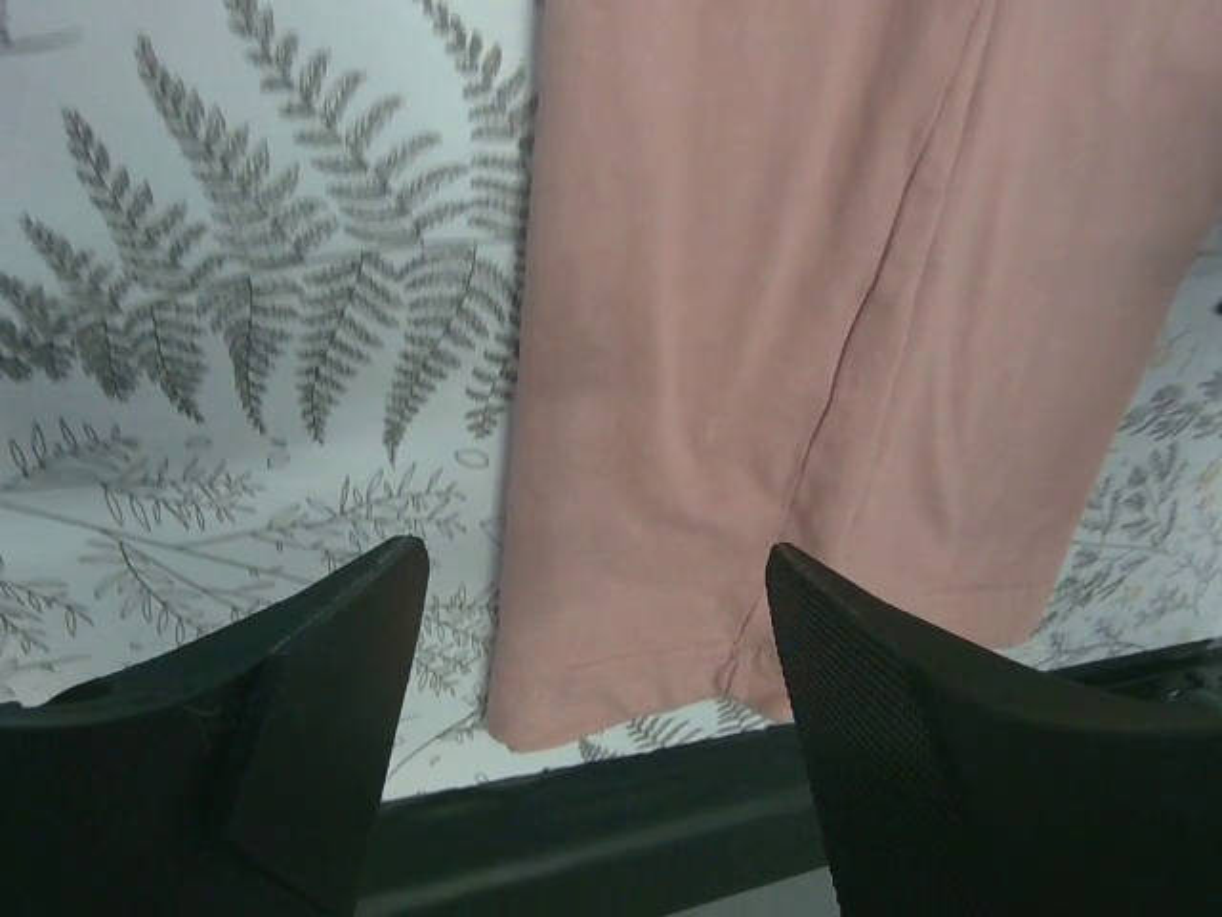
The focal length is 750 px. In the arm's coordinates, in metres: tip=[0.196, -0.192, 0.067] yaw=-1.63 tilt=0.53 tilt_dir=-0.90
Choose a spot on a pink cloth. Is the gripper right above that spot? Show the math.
Pink cloth: at (863, 249)
Spot straight below the gripper: (508, 436)
Error right in the picture ≈ 0.102 m
Error up in the picture ≈ 0.039 m
Picture right, in the arm's axes = (cos(yaw), sin(yaw)) = (cos(-1.63), sin(-1.63)) = (-0.059, -0.998)
Picture up, in the arm's axes = (-sin(yaw), cos(yaw)) = (0.998, -0.059)
Move = error right × picture right + error up × picture up = 0.102 × (-0.059, -0.998) + 0.039 × (0.998, -0.059) = (0.033, -0.104) m
Target = tip + move = (0.196, -0.192) + (0.033, -0.104) = (0.229, -0.296) m
Distance to move = √(0.033² + (-0.104)²) = 0.109 m
Lined up (within 0.02 m)? 0.109 ≥ 0.02, so no
